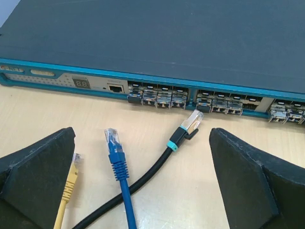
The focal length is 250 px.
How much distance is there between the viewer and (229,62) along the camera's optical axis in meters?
0.225

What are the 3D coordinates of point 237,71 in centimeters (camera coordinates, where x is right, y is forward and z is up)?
(7.5, 21.9, 3.8)

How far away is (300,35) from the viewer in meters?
0.238

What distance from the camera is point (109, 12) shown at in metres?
0.264

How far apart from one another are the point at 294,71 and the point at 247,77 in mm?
43

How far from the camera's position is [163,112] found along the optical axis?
0.816 ft

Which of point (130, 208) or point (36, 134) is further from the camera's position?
point (36, 134)

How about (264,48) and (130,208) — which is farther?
(264,48)

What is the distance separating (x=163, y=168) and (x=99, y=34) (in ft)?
0.476

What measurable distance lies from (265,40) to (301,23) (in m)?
0.046

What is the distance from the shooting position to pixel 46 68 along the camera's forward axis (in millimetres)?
232

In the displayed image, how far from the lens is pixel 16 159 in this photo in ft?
0.318

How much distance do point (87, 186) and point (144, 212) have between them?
0.054 m

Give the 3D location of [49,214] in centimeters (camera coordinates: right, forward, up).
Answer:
(-4.8, 11.8, -4.7)

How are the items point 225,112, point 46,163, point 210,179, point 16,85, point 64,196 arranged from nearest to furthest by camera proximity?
point 46,163, point 64,196, point 210,179, point 225,112, point 16,85

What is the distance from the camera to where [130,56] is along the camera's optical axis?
0.763ft

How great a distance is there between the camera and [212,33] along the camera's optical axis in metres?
0.243
